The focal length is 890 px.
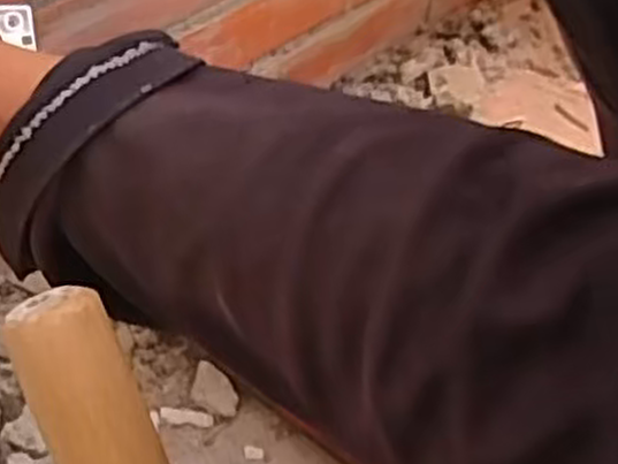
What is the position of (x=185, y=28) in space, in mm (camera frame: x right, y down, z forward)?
(-91, -148, 648)

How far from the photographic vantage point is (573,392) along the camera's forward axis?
0.675ft

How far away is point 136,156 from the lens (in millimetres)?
255

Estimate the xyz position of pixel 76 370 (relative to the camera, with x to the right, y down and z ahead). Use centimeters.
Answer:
(-6.4, 3.8, 23.8)

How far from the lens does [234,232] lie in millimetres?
242

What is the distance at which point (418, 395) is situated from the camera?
224mm

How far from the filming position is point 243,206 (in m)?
0.240

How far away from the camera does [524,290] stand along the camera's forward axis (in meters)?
0.216

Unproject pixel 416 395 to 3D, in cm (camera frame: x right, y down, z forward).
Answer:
(2.3, 3.9, 22.4)

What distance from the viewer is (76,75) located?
257 mm

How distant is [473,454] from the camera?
22.1 cm

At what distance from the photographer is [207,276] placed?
253 mm
